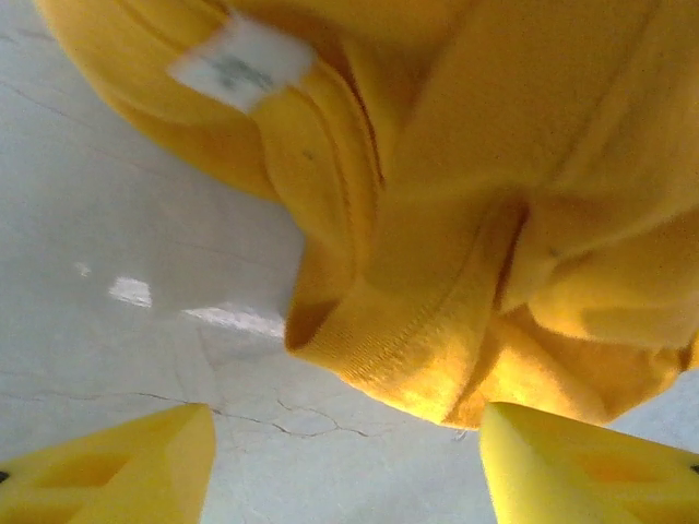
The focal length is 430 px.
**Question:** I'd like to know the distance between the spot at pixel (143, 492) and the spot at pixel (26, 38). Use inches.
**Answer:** Roughly 3.5 in in a straight line.

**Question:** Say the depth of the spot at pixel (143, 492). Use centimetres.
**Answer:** That's 6.3 cm.

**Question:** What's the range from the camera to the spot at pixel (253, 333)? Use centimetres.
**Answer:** I'd estimate 12.2 cm.

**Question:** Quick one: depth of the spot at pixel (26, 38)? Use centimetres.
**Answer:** Maybe 8.5 cm.

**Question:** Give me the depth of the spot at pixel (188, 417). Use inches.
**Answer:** Around 3.2 in.

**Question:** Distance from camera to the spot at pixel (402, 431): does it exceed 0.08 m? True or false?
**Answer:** true

